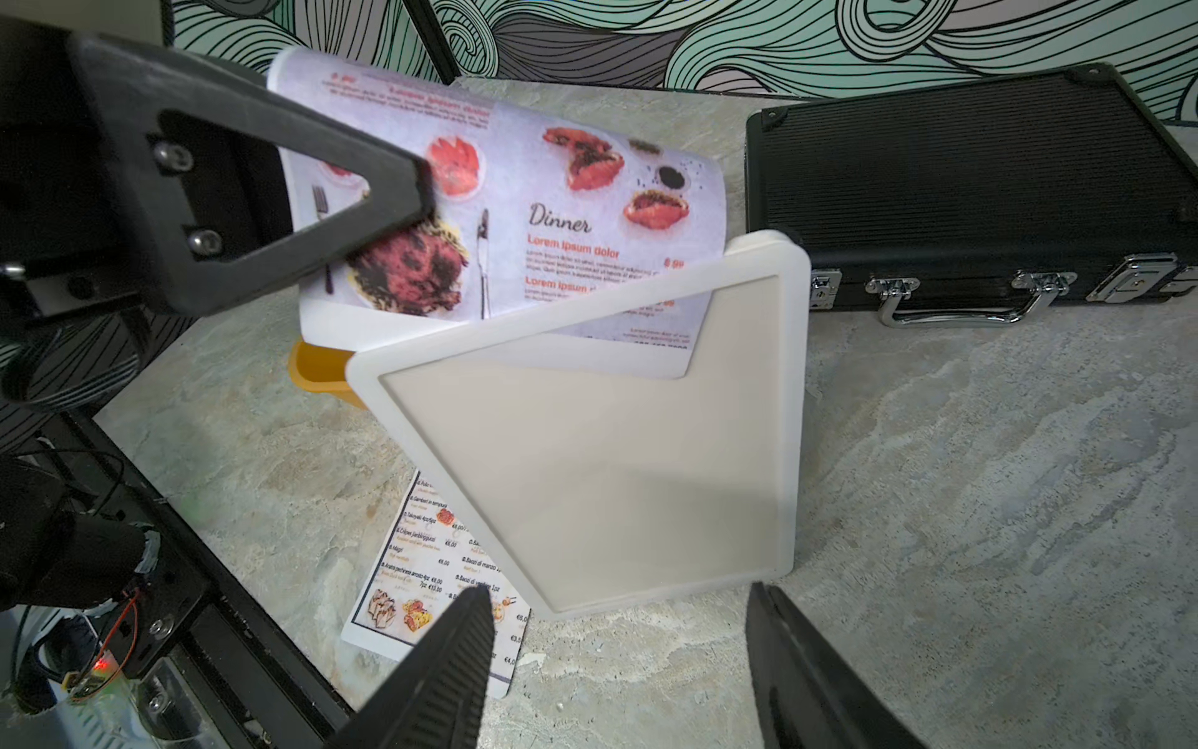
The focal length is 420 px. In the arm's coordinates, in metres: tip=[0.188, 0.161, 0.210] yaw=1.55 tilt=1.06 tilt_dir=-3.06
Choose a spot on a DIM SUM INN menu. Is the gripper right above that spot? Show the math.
DIM SUM INN menu: at (571, 209)
Where the gripper would land: (670, 651)
Gap right in the picture ~ -0.008 m
Gap up in the picture ~ 0.101 m
Picture right, in the arm's axes = (cos(yaw), sin(yaw)) = (cos(1.55), sin(1.55)) = (0.021, 1.000)
Picture up, in the arm's axes = (-sin(yaw), cos(yaw)) = (-1.000, 0.021)
Move = gap right * picture right + gap up * picture up = -0.008 * (0.021, 1.000) + 0.101 * (-1.000, 0.021) = (-0.101, -0.006) m
Goal = tip + move = (0.188, 0.161) + (-0.101, -0.006) = (0.087, 0.155) m
Length of the move = sqrt((-0.101)**2 + (-0.006)**2) = 0.101 m
Lined up (within 0.02 m)? 0.101 >= 0.02, so no
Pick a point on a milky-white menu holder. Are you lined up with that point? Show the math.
Milky-white menu holder: at (621, 487)
Where the gripper would land: (670, 651)
Gap right in the picture ~ -0.011 m
Gap up in the picture ~ 0.057 m
Picture right, in the arm's axes = (cos(yaw), sin(yaw)) = (cos(1.55), sin(1.55)) = (0.021, 1.000)
Picture up, in the arm's axes = (-sin(yaw), cos(yaw)) = (-1.000, 0.021)
Move = gap right * picture right + gap up * picture up = -0.011 * (0.021, 1.000) + 0.057 * (-1.000, 0.021) = (-0.057, -0.010) m
Goal = tip + move = (0.188, 0.161) + (-0.057, -0.010) = (0.131, 0.151) m
Length of the move = sqrt((-0.057)**2 + (-0.010)**2) = 0.058 m
Lined up (within 0.02 m)? 0.058 >= 0.02, so no
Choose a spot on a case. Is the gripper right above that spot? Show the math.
Case: at (983, 201)
Where the gripper would land: (670, 651)
Gap right in the picture ~ 0.257 m
Gap up in the picture ~ 0.265 m
Picture right, in the arm's axes = (cos(yaw), sin(yaw)) = (cos(1.55), sin(1.55)) = (0.021, 1.000)
Picture up, in the arm's axes = (-sin(yaw), cos(yaw)) = (-1.000, 0.021)
Move = gap right * picture right + gap up * picture up = 0.257 * (0.021, 1.000) + 0.265 * (-1.000, 0.021) = (-0.260, 0.263) m
Goal = tip + move = (0.188, 0.161) + (-0.260, 0.263) = (-0.072, 0.424) m
Length of the move = sqrt((-0.260)**2 + 0.263**2) = 0.370 m
Lined up (within 0.02 m)? 0.370 >= 0.02, so no
